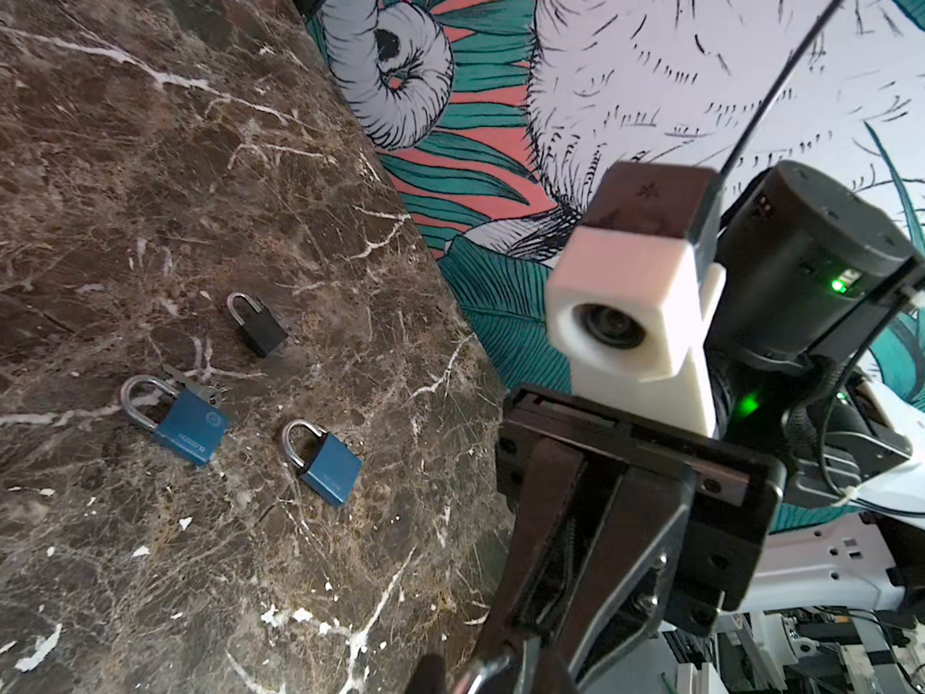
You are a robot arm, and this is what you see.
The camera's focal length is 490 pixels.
Query: In a top-to-bottom list of what's in the photo, would the small black padlock at pixel x=263, y=332 be placed ahead of the blue padlock at pixel x=331, y=471? Format: JSON
Result: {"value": "yes"}
Query: If only the right half of the picture were blacked out, would the small black padlock at pixel x=263, y=332 be mostly blacked out too? Format: JSON
Result: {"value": "no"}
Query: If you slide a sheet of paper up over the printed photo from its bottom edge, which of the small black padlock at pixel x=263, y=332 or the blue padlock at pixel x=331, y=471 gets hidden first? Format: JSON
Result: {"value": "the blue padlock"}
